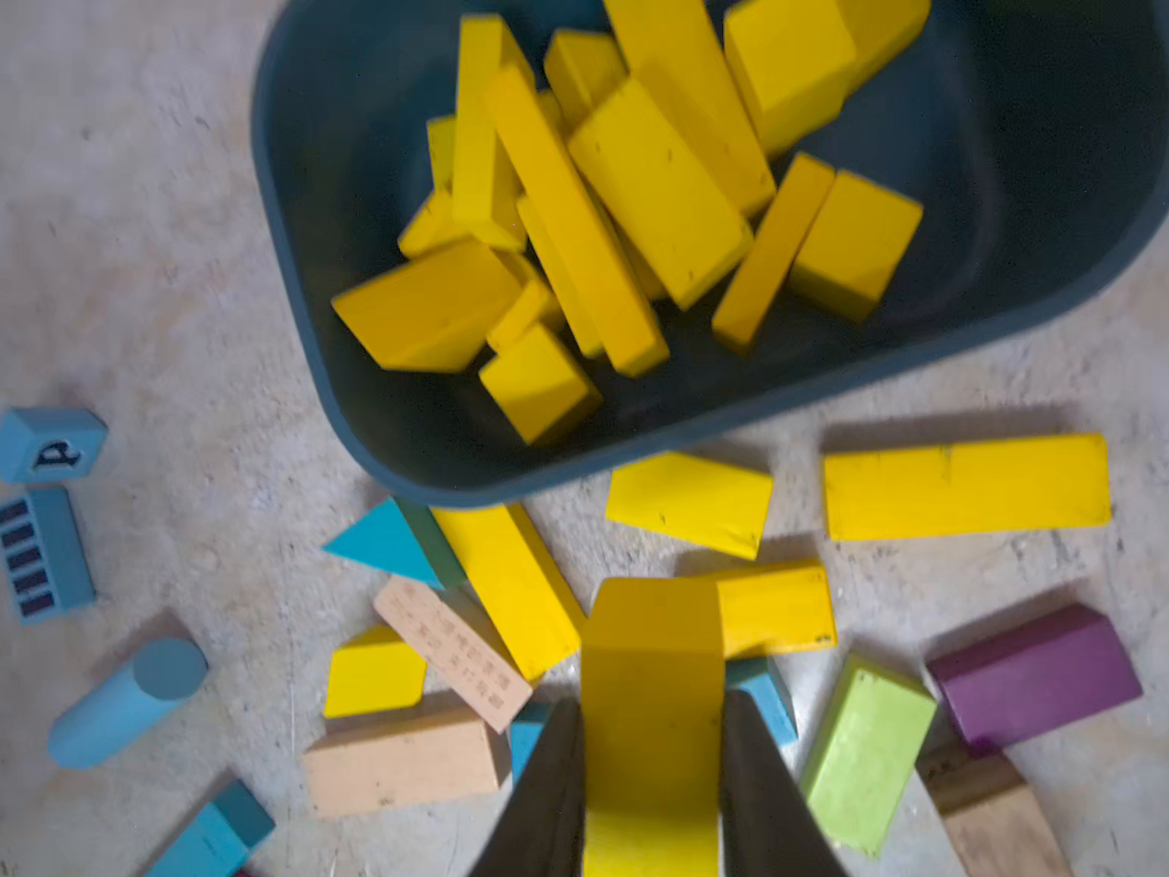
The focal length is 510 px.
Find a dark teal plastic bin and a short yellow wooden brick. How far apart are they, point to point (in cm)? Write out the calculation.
Dark teal plastic bin: at (1029, 118), depth ≈ 16.4 cm
Short yellow wooden brick: at (867, 219), depth ≈ 16.4 cm
Offset across the image ≈ 6.1 cm
Depth offset = 16.4 − 16.4 = 0.0 cm
Straight-line distance = √(offset across the image² + depth offset²) = √(6.1² + 0.0²) = 6.1 cm
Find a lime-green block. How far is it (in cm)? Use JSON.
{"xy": [882, 709], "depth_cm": 18.4}
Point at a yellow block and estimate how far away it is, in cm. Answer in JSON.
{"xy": [1014, 485], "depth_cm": 17.5}
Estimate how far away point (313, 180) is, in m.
0.173
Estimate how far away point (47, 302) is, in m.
0.258
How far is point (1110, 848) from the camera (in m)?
0.187
